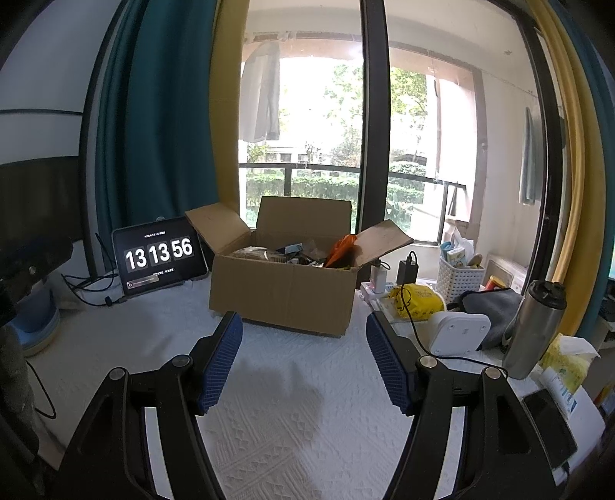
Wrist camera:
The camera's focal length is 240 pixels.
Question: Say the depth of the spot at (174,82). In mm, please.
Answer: Its depth is about 439 mm.

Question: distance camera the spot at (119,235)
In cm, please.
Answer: 46.1 cm.

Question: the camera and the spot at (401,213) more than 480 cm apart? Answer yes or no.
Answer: no

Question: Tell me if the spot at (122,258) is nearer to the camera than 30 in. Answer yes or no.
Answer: yes

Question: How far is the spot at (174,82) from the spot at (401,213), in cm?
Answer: Just about 208.8 cm.

